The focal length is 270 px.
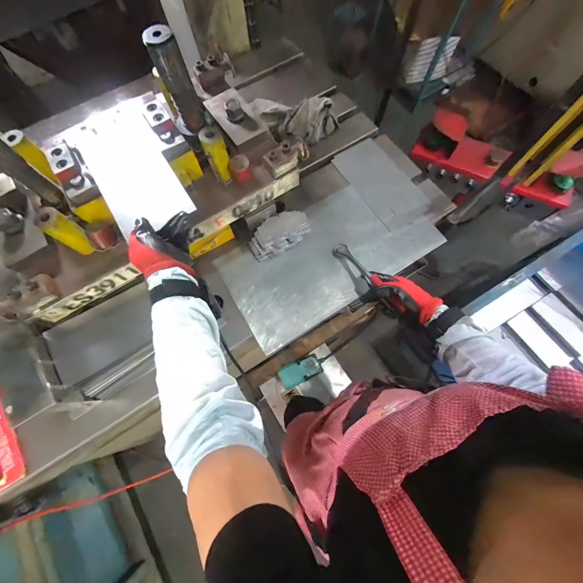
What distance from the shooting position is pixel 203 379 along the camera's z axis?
12.62 inches

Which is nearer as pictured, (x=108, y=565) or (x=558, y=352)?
(x=108, y=565)

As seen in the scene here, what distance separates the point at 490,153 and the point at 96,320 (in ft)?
4.386

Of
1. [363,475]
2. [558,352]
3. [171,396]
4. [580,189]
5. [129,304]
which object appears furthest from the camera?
[580,189]

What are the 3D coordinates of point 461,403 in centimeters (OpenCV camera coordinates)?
(15.2, 10.1, 24.6)

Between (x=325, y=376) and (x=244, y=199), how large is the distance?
3.328ft

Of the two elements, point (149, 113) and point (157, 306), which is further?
point (149, 113)

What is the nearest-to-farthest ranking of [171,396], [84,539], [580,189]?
[171,396]
[84,539]
[580,189]

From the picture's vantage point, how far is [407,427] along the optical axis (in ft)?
0.827

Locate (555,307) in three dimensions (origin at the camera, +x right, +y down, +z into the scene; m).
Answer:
(1.208, 0.073, 1.257)

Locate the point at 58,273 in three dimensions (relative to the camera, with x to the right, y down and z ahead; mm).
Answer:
(-442, -34, 521)

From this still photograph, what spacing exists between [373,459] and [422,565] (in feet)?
0.274

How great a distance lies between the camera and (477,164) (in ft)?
3.322

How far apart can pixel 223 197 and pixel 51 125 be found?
1.056 metres

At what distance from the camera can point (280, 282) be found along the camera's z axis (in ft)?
2.101

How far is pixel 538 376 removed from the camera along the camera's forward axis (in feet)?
1.214

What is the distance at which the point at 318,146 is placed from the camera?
79.0 cm

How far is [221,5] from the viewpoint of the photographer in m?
0.788

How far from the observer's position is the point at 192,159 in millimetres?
532

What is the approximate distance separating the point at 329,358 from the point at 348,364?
34.0 cm

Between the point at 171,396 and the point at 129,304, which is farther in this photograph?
the point at 129,304

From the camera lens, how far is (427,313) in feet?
1.555

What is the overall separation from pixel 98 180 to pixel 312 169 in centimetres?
48.1
